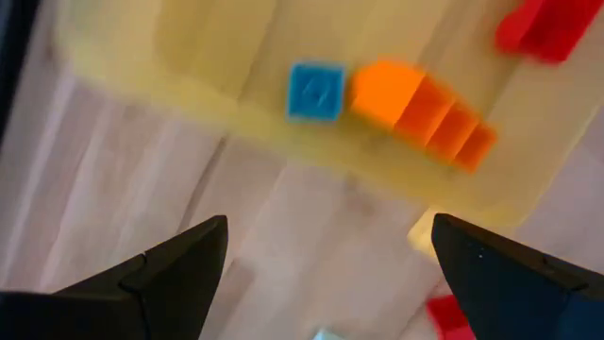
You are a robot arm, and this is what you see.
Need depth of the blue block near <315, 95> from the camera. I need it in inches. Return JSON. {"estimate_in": 7.2}
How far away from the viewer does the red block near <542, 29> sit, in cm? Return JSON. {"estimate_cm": 17.0}
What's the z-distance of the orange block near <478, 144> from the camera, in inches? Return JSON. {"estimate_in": 7.1}
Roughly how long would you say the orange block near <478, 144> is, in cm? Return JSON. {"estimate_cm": 2.8}
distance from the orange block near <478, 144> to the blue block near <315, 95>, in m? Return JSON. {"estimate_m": 0.102}
